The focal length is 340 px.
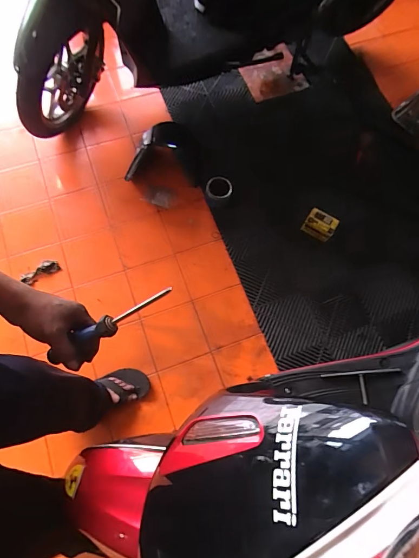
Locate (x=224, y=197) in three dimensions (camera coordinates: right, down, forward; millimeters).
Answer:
(62, -331, 1369)

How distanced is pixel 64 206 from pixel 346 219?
128.0 centimetres

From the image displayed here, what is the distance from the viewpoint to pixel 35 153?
4.961 ft

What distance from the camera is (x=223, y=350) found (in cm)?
123.7

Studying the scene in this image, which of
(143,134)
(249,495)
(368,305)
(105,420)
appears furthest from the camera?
(143,134)

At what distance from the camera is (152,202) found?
56.41 inches

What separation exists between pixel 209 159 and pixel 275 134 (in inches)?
14.25

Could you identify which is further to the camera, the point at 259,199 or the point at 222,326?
the point at 259,199

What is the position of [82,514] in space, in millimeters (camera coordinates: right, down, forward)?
(-241, 445, 640)

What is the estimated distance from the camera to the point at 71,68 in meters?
1.391

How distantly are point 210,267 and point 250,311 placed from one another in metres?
0.233

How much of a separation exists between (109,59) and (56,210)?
111.2 cm

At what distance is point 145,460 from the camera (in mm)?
696

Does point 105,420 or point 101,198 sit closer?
point 105,420

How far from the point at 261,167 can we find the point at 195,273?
486 millimetres

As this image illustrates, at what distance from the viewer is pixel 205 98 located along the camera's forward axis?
167.1 cm

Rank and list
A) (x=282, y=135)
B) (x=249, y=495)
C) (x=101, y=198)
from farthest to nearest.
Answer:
(x=101, y=198), (x=282, y=135), (x=249, y=495)

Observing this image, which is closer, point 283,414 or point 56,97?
point 283,414

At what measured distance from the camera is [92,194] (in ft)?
4.849

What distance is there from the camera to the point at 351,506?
27.7 centimetres

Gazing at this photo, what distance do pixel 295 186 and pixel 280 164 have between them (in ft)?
0.467

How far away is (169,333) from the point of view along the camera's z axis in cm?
124.7

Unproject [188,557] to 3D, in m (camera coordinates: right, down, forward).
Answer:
(-0.023, 0.305, 0.370)
